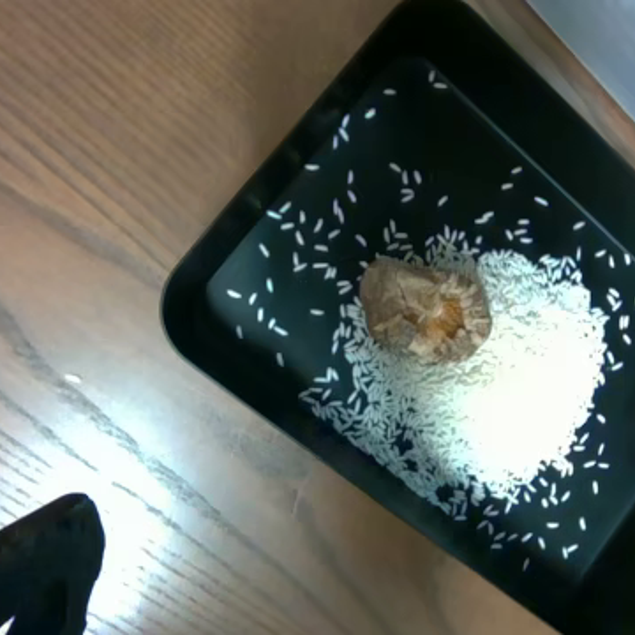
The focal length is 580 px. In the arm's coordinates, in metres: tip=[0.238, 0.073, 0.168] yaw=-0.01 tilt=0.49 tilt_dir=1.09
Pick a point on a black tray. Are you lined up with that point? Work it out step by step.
Black tray: pixel (471, 120)
Going straight down, the gripper lands at: (279, 382)
Error right in the image: about 0.093 m
Error up in the image: about 0.128 m
Image right, in the arm's axes = (cos(yaw), sin(yaw)) = (cos(-0.01), sin(-0.01)) = (1.000, -0.010)
Image up, in the arm's axes = (-sin(yaw), cos(yaw)) = (0.010, 1.000)
Move = error right * image right + error up * image up = 0.093 * (1.000, -0.010) + 0.128 * (0.010, 1.000) = (0.094, 0.127) m
Goal = tip + move = (0.238, 0.073) + (0.094, 0.127) = (0.332, 0.200) m
Length of the move = sqrt(0.094^2 + 0.127^2) = 0.158 m
Lined up (within 0.02 m)? 0.158 >= 0.02, so no
